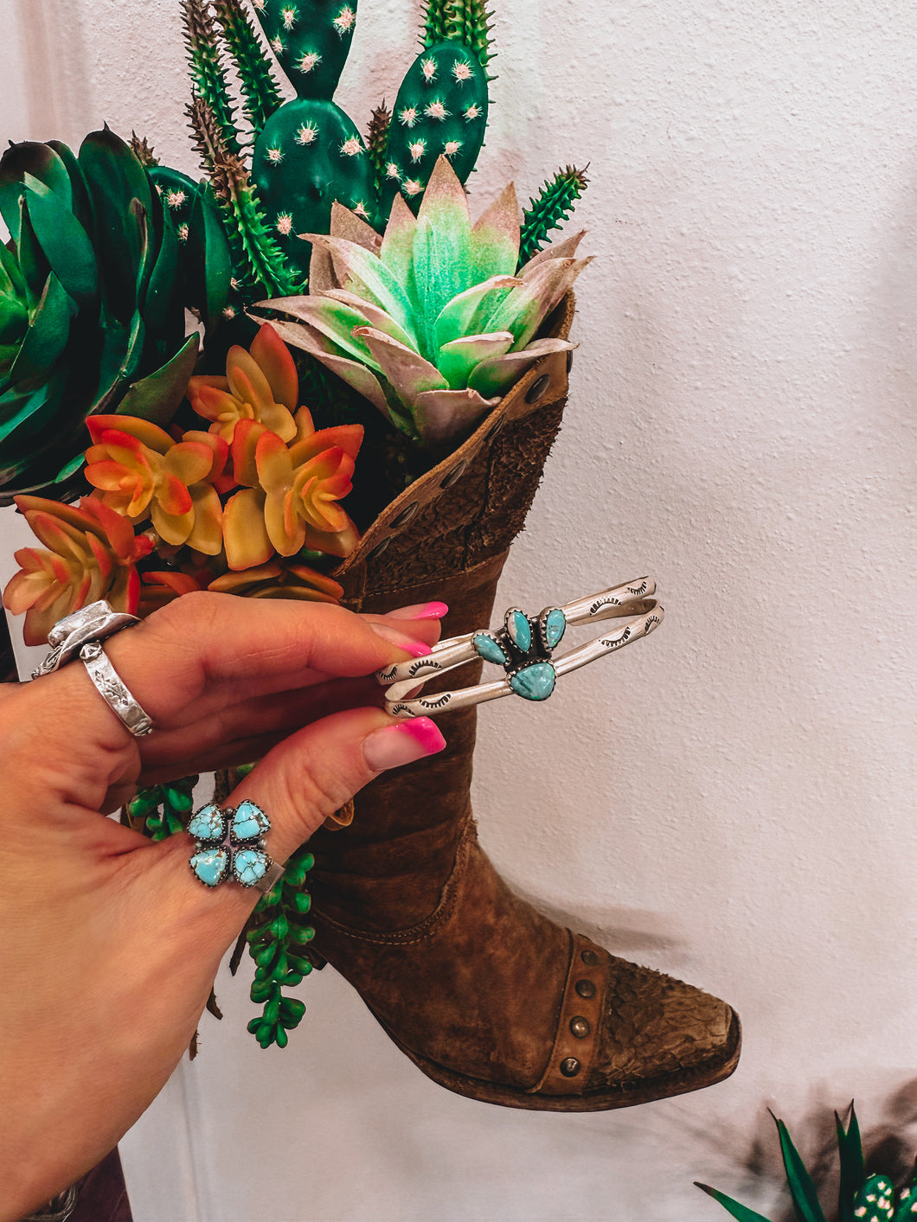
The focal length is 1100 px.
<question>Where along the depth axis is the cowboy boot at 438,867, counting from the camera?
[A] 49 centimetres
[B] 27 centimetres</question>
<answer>[A] 49 centimetres</answer>
